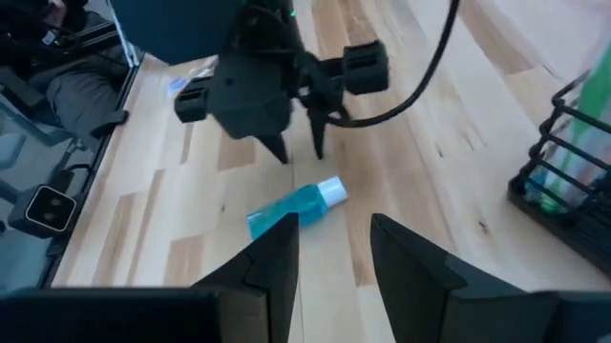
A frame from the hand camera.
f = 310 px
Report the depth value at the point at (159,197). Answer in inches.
14
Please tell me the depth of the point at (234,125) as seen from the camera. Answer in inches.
8
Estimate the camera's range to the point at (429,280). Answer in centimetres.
6
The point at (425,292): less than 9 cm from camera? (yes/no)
yes
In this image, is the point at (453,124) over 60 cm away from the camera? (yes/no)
no
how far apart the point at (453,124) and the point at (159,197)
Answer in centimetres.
32
